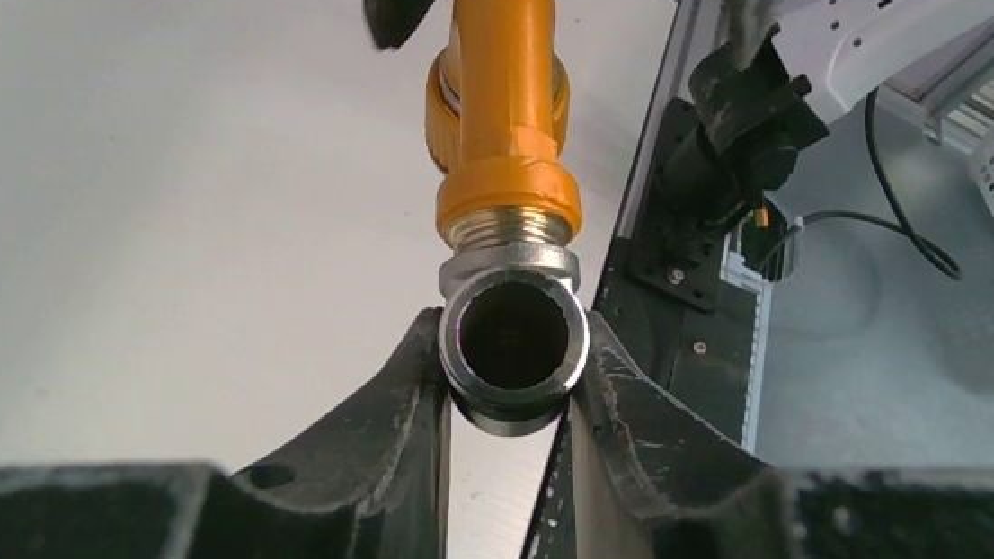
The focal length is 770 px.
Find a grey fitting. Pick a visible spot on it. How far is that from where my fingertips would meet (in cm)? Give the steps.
Where the fingertips would meet: at (515, 327), depth ≈ 14.9 cm
Grey fitting: at (511, 320), depth ≈ 12.7 cm
Ahead = object depth - fingertip depth = 12.7 - 14.9 = -2.2 cm
Right of the fingertips ≈ 0.0 cm
Down from the fingertips ≈ -0.4 cm
Total distance = √(ahead² + right² + down²) = √((-2.2)² + 0.0² + (-0.4)²) = 2.2 cm
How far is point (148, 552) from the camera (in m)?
0.034
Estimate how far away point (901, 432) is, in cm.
57.1
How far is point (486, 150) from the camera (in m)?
0.149
